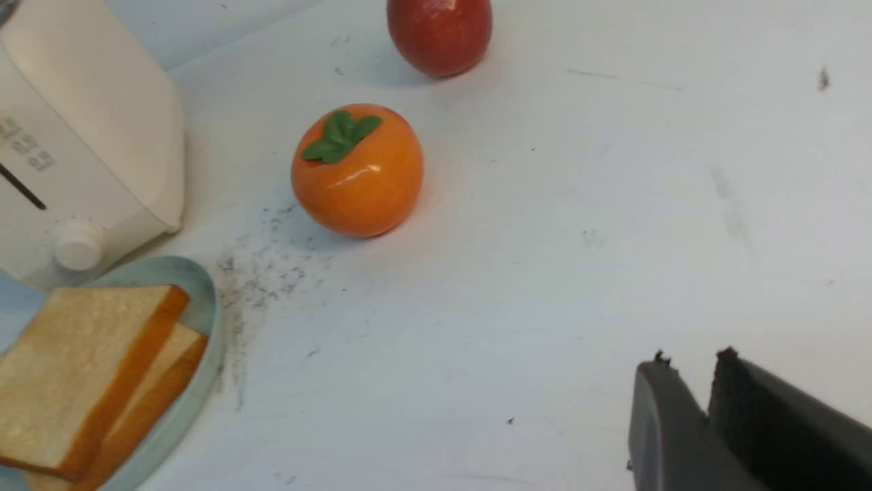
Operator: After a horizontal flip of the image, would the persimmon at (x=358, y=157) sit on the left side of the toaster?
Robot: yes
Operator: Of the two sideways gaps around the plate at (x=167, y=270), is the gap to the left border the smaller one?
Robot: yes
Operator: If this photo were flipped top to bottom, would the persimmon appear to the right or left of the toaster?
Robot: right
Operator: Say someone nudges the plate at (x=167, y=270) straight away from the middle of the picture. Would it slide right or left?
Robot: left
